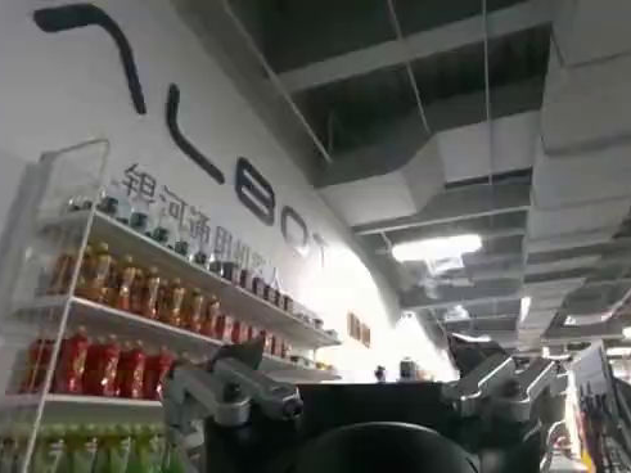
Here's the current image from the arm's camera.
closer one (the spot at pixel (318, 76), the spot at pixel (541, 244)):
spot at pixel (318, 76)
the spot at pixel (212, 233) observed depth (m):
1.18
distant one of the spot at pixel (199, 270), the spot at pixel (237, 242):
spot at pixel (237, 242)
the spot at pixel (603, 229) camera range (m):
2.22
